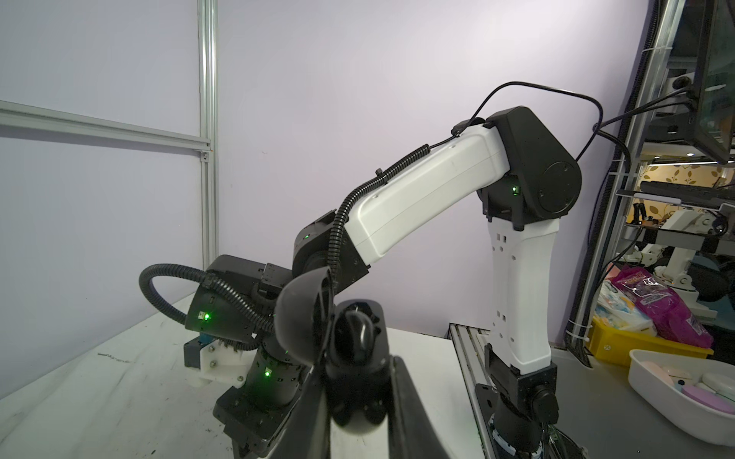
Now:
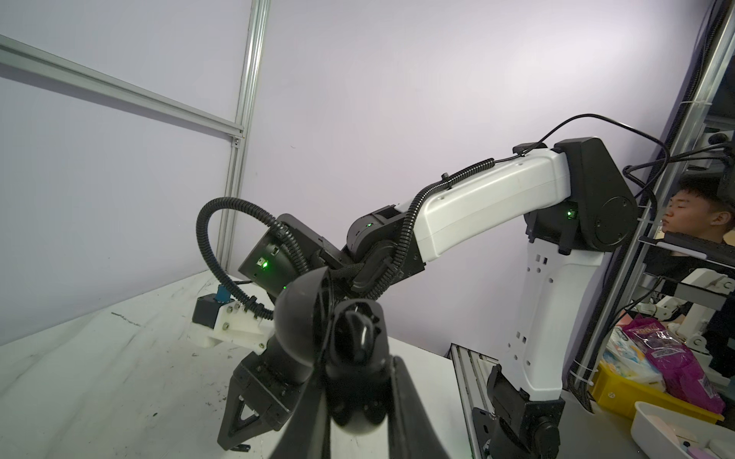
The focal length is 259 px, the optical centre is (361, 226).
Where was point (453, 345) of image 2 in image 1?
[451, 325]
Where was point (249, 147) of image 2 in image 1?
[219, 160]
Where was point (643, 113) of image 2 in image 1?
[606, 68]
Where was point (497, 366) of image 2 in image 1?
[488, 345]
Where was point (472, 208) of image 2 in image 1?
moved
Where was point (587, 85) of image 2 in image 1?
[549, 47]
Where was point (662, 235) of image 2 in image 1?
[638, 186]
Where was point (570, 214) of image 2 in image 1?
moved
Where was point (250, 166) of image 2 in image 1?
[223, 178]
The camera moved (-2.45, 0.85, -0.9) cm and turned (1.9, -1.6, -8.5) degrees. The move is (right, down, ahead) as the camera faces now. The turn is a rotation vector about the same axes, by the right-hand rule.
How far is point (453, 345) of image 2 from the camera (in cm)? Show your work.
In image 1: (451, 325)
Lens distortion: small
Without the rotation = (451, 325) rotated by (-1.9, 1.6, 8.5) degrees = (444, 349)
Shift in x = 444 - 453 = -9 px, too small to triangulate
Estimated depth ≈ 70.5 cm
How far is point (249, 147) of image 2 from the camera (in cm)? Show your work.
In image 1: (219, 160)
Lens distortion: small
Without the rotation = (219, 160) rotated by (-1.9, 1.6, 8.5) degrees = (240, 151)
Shift in x = 240 - 249 = -9 px, too small to triangulate
Estimated depth ≈ 76.6 cm
